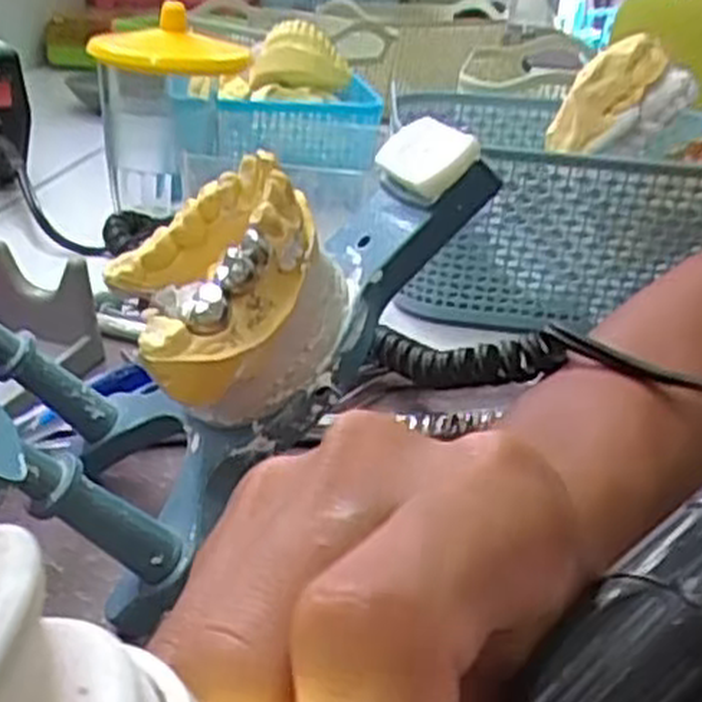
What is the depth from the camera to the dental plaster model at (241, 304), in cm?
24.4
